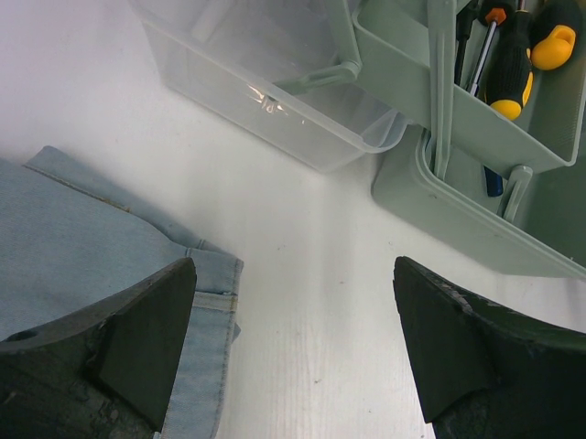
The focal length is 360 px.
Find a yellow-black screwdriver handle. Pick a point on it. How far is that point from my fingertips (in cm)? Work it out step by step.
Where the fingertips would meet: pixel (292, 265), depth ≈ 14.9 cm
Yellow-black screwdriver handle: pixel (509, 82), depth ≈ 24.1 cm
Forward = object depth − fingertip depth = 24.1 − 14.9 = 9.2 cm
Right of the fingertips ≈ 14.7 cm
Down from the fingertips ≈ -11.2 cm
Distance = √(forward² + right² + down²) = √(9.2² + 14.7² + (-11.2)²) = 20.6 cm
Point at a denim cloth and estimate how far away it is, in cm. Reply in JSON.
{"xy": [74, 247], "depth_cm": 25.8}
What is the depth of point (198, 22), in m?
0.345
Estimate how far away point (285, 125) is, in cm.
29.1
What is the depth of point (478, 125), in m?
0.225
